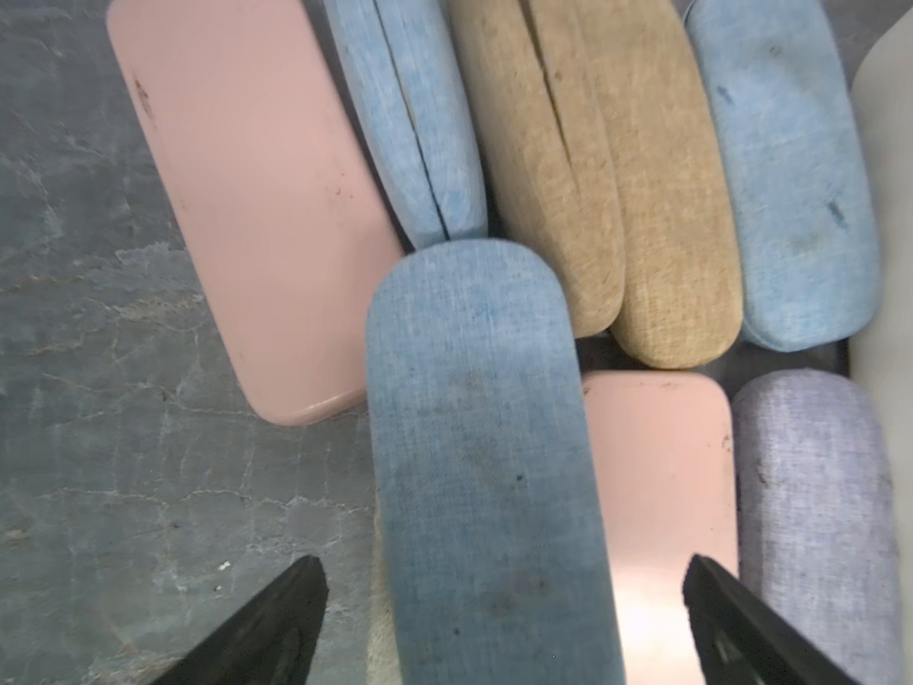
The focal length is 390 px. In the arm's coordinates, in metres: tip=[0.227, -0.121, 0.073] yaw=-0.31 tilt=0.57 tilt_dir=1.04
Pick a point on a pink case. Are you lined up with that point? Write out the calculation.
Pink case: pixel (281, 215)
Where the gripper would land: (504, 563)
Offset right in the picture ≈ -0.075 m
Offset up in the picture ≈ 0.099 m
Picture right, in the arm's axes = (cos(yaw), sin(yaw)) = (cos(-0.31), sin(-0.31)) = (0.952, -0.305)
Picture up, in the arm's axes = (-sin(yaw), cos(yaw)) = (0.305, 0.952)
Move = offset right × picture right + offset up × picture up = -0.075 × (0.952, -0.305) + 0.099 × (0.305, 0.952) = (-0.041, 0.117) m
Goal = tip + move = (0.227, -0.121) + (-0.041, 0.117) = (0.186, -0.004) m
Distance to move = √((-0.041)² + 0.117²) = 0.124 m
Lined up (within 0.02 m)? 0.124 ≥ 0.02, so no
